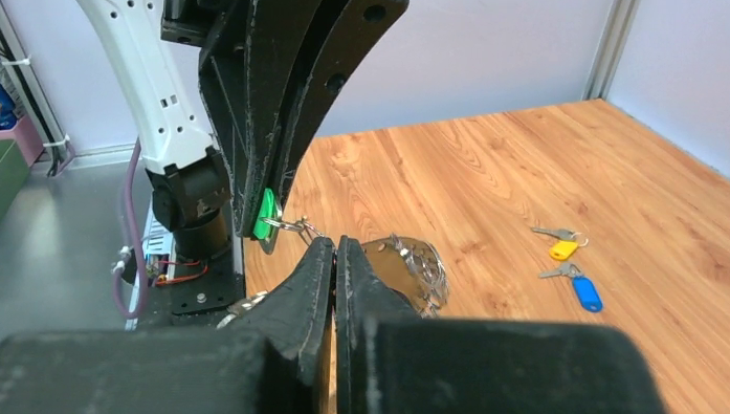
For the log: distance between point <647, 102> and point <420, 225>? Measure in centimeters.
Around 53.6 centimeters.
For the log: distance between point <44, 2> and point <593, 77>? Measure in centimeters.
Around 96.6 centimeters.
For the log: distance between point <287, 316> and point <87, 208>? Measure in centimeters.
Around 67.5 centimeters.
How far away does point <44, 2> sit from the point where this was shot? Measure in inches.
Around 23.6 inches.
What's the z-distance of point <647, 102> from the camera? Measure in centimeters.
Around 83.6 centimeters.
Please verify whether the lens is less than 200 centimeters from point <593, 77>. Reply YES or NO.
YES.
